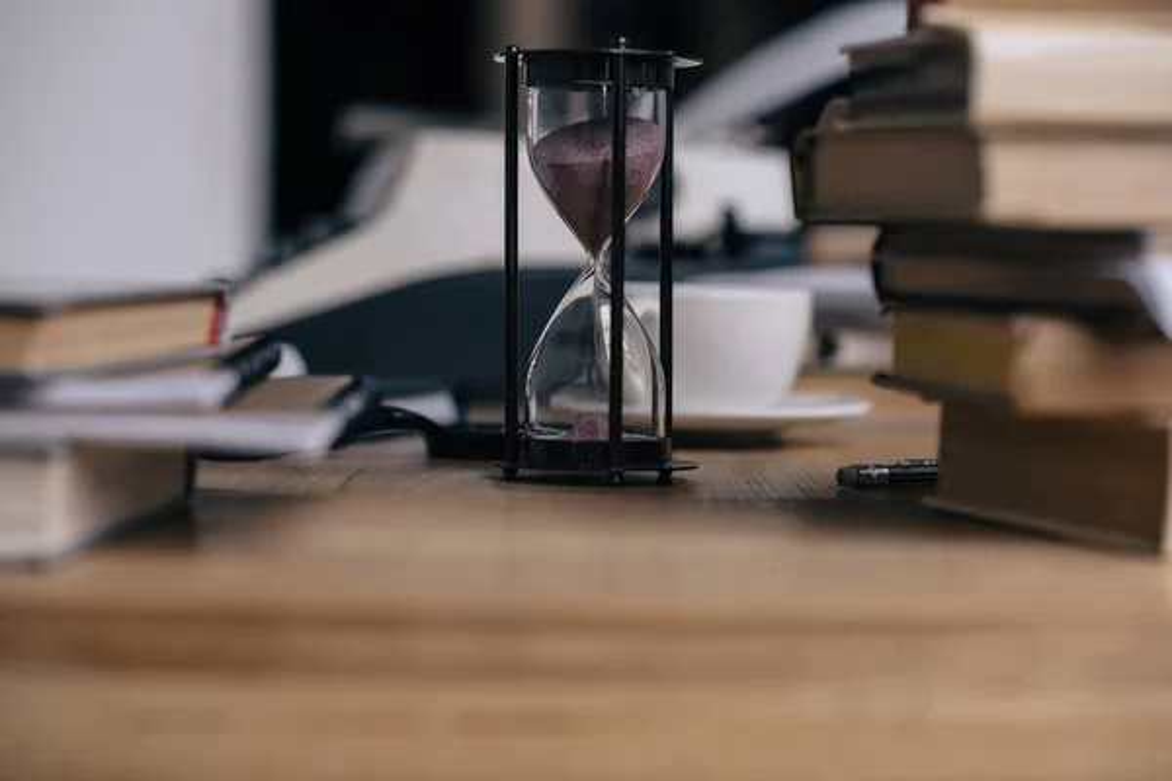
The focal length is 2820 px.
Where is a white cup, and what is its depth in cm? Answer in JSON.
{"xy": [729, 342], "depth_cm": 123.3}
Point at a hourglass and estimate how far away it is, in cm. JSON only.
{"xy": [596, 204], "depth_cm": 105.5}
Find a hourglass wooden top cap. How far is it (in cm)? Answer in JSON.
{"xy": [596, 67], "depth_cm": 104.0}
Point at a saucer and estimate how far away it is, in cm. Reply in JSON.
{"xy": [768, 414], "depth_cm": 121.1}
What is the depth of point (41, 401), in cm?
86.7
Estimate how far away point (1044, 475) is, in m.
0.96
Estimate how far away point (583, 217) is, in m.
1.06
